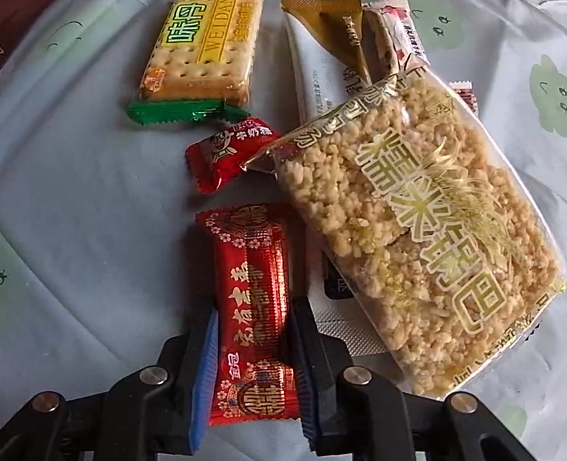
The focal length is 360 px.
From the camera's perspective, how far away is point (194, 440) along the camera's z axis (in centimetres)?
6.6

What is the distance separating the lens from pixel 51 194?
0.466ft

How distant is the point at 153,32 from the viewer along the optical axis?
0.172 metres

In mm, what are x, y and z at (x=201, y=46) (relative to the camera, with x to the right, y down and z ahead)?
(-36, -84, 146)

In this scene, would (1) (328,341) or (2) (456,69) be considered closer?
(1) (328,341)

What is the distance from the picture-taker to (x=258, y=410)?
4.14 inches

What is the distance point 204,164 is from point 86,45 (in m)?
0.138

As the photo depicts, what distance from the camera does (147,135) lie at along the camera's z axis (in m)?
0.151

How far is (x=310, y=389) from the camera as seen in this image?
78mm

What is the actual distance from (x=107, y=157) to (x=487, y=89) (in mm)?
199

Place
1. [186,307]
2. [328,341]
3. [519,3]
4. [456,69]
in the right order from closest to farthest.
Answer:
1. [328,341]
2. [186,307]
3. [456,69]
4. [519,3]

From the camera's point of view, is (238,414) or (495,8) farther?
(495,8)

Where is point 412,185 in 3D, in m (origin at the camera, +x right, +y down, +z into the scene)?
(0.042, -0.014, 0.110)

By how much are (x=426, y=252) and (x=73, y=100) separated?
18.3 centimetres

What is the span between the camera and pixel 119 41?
0.172 m

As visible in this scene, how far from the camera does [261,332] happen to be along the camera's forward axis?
0.357 ft

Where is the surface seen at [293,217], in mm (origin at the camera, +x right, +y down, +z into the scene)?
(4, -5, 129)

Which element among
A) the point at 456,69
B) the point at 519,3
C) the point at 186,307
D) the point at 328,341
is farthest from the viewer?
the point at 519,3

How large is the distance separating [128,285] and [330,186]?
0.085 metres

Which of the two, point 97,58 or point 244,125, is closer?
point 244,125

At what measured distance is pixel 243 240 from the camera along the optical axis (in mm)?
116

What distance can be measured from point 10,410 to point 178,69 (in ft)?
0.568

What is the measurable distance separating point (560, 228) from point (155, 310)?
18.8cm
